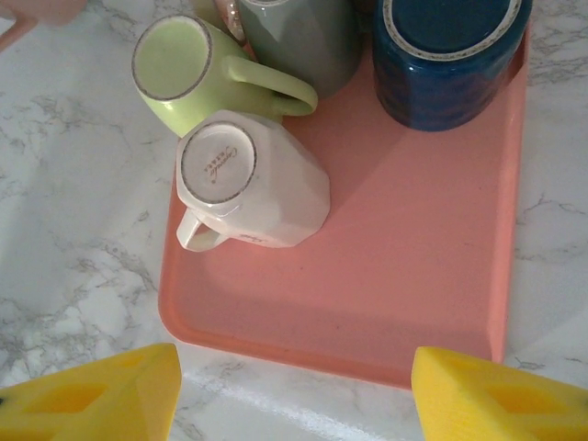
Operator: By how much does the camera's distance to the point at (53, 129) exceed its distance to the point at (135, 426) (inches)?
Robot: 12.3
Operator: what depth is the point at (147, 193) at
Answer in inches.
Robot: 13.5
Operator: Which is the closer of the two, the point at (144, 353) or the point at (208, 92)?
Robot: point at (144, 353)
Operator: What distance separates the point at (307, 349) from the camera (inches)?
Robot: 11.2
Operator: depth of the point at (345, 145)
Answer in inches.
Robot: 11.4
